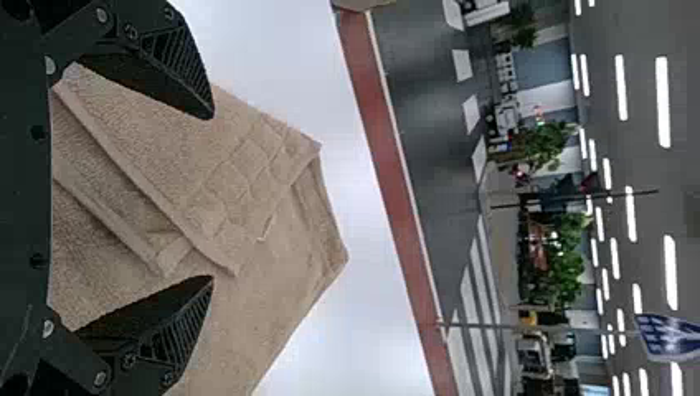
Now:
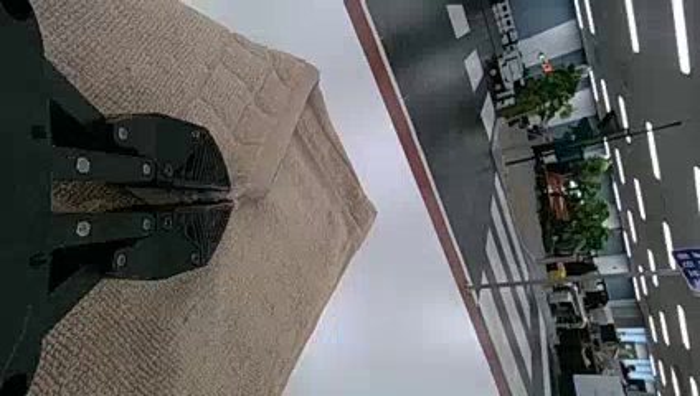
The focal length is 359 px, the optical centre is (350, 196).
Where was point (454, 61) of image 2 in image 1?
[453, 103]
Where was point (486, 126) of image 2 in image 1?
[475, 168]
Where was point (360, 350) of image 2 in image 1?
[320, 362]
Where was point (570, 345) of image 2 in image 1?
[533, 394]
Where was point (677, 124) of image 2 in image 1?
[655, 192]
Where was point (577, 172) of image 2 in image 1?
[558, 224]
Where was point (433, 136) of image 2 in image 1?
[423, 172]
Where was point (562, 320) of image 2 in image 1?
[528, 369]
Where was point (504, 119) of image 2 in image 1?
[494, 163]
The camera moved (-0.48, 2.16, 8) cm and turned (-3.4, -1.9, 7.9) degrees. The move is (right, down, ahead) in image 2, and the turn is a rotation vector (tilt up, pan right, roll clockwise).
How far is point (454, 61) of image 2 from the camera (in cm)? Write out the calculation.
In image 1: (453, 103)
Lens distortion: small
Corrected for the turn = (453, 103) rotated by (3.4, 1.9, -7.9) degrees = (452, 64)
Disparity in y = 64 - 61 = 3 px, too small to triangulate
Depth ~ 530.1 cm
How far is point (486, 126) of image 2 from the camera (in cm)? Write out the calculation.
In image 1: (475, 168)
Lens distortion: small
Corrected for the turn = (475, 168) rotated by (3.4, 1.9, -7.9) degrees = (483, 128)
Disparity in x = 483 - 486 = -3 px, too small to triangulate
Depth ~ 638.8 cm
